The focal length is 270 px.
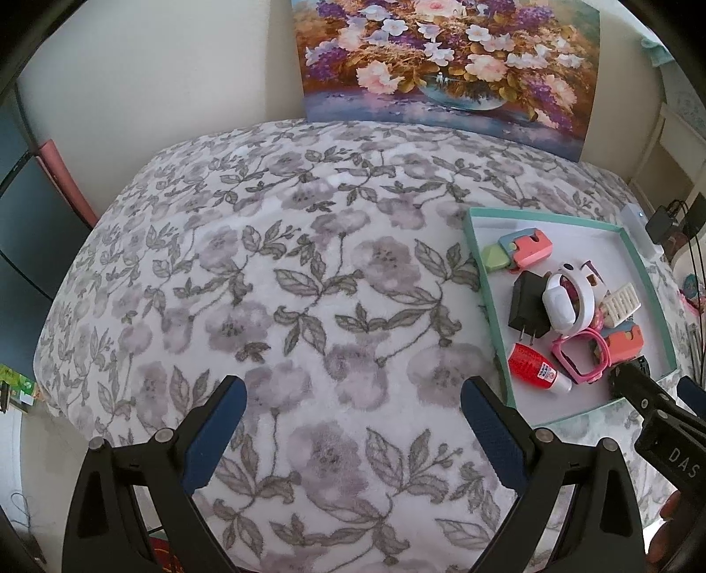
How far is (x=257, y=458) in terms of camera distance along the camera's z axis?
0.190 m

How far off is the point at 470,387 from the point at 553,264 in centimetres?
25.4

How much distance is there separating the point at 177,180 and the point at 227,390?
53.6cm

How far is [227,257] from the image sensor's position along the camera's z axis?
30.0 cm

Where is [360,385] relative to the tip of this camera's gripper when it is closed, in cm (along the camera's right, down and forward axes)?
(0.7, 3.4, 8.6)

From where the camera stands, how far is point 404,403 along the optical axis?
20.6cm

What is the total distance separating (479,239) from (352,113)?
0.371 meters

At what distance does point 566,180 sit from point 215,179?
629 millimetres

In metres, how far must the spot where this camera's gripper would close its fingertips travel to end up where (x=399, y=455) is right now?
0.107

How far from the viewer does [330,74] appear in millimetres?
376

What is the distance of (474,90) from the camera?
0.340 metres

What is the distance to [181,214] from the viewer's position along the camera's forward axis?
0.359 metres

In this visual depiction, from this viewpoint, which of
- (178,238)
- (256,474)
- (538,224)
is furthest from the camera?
(178,238)

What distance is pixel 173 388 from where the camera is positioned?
0.736 ft

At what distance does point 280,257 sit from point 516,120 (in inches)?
19.60

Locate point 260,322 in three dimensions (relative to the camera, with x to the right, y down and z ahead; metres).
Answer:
(-0.089, 0.019, 0.253)

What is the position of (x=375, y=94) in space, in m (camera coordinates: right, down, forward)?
(0.045, -0.393, 0.397)

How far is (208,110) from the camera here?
49.7 cm

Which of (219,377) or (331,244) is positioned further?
(331,244)

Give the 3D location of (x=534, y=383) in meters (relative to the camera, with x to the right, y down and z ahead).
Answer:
(0.156, 0.069, 0.185)

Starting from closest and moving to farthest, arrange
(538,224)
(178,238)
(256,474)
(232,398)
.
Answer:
1. (232,398)
2. (256,474)
3. (538,224)
4. (178,238)

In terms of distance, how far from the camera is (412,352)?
0.226 metres

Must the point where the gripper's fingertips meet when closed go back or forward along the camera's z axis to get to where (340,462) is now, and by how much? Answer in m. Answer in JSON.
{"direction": "forward", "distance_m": 0.055}

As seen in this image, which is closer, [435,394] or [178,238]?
[435,394]

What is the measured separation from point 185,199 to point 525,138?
2.122 ft

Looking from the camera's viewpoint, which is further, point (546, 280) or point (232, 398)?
point (546, 280)

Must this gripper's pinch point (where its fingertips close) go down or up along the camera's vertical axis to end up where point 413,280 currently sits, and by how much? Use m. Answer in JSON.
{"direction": "up", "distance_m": 0.056}
